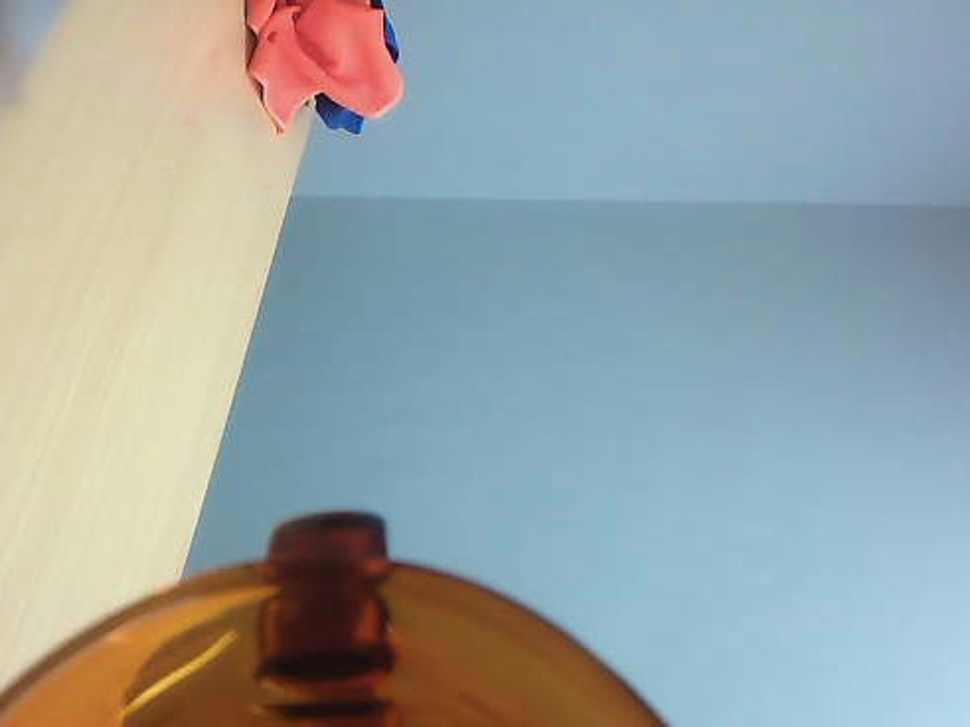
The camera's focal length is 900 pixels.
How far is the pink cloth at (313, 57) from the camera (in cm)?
80.3
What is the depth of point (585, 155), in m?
2.268
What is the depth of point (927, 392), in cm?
202.3
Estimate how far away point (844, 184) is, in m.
2.287
